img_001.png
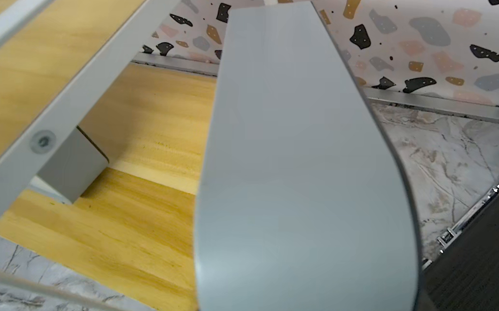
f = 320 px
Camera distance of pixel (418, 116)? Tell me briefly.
The camera is 43.7cm from pixel (418, 116).
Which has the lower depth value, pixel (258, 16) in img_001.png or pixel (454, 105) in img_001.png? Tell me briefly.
It looks like pixel (258, 16) in img_001.png is nearer.
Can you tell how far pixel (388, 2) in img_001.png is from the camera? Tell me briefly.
About 37.4cm from the camera.
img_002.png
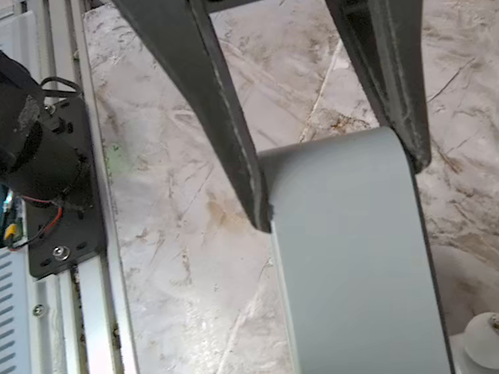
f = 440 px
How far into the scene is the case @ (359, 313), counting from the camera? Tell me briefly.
Estimated at 11.3cm.
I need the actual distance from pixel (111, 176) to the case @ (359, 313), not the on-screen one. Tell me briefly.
Around 45.8cm, point to point.
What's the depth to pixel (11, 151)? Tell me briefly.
Estimated at 45.2cm.
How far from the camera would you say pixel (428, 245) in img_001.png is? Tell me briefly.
About 36.0cm.
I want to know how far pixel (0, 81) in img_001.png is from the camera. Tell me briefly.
Looks like 14.4cm.
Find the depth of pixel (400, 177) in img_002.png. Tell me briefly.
11.6cm from the camera.
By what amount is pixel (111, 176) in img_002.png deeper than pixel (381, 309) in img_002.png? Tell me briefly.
I'd say 42.6cm.
